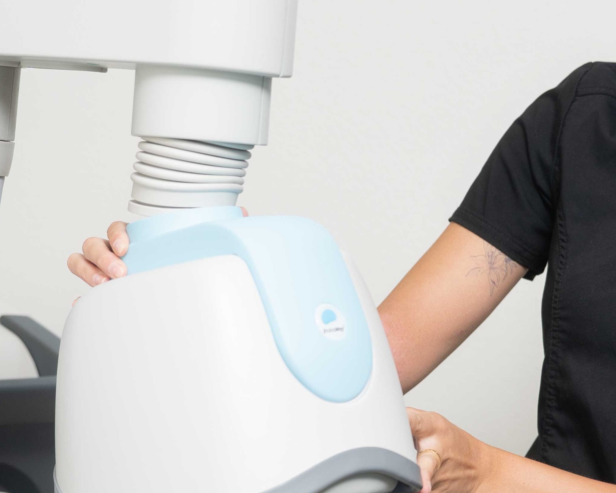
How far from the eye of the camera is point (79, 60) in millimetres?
1098

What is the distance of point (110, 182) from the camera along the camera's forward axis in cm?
248

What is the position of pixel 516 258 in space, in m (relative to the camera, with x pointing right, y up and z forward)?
(0.24, -0.01, 1.62)

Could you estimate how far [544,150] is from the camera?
1587mm

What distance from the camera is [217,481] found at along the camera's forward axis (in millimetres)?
1066

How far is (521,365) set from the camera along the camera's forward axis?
2.31 meters

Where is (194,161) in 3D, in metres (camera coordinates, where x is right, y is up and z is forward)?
(-0.09, 0.07, 1.12)

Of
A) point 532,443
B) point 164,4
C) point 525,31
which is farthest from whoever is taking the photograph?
point 525,31

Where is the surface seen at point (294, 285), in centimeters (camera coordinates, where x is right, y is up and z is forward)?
(-1, -3, 110)

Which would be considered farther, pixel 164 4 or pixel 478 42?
pixel 478 42

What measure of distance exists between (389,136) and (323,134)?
0.11m

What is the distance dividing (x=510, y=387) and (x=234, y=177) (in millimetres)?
1262

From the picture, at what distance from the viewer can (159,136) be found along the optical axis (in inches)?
43.6

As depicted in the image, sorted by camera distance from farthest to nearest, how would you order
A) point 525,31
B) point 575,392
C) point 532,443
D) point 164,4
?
1. point 525,31
2. point 532,443
3. point 575,392
4. point 164,4

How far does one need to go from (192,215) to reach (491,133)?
1296 millimetres

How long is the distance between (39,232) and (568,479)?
1384mm

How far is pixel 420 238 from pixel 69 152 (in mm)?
626

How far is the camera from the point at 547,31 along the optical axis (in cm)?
233

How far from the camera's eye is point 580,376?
1.48 m

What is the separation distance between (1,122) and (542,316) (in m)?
0.80

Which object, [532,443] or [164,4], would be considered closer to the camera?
[164,4]

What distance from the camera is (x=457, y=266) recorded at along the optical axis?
1614 millimetres
